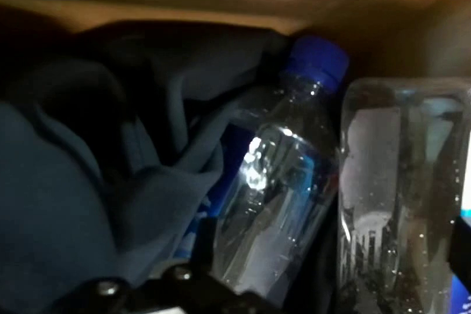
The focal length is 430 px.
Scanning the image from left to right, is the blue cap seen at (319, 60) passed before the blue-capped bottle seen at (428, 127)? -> yes
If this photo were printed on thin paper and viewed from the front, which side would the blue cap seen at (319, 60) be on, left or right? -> right
